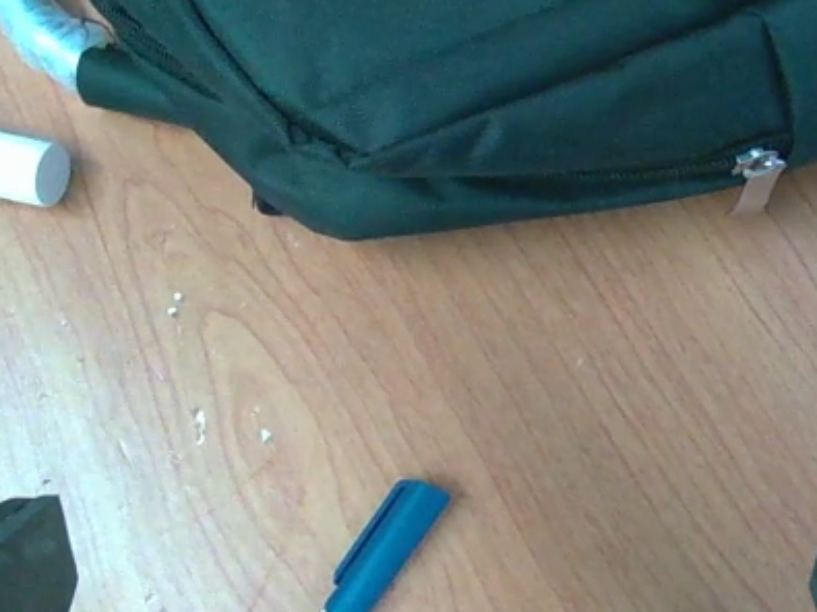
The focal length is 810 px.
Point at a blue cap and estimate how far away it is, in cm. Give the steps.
Location: (412, 509)
Edge pixels: (362, 534), (402, 563)
Apparent size = sqrt((402 - 362)^2 + (563 - 534)^2) = 49 px
True size: about 1.3 cm
Distance = focal length * true size / apparent size = 810 * 1.3 / 49 = 21.5 cm
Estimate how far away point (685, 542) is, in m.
0.22
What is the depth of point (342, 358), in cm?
23.5
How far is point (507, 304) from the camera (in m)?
0.24
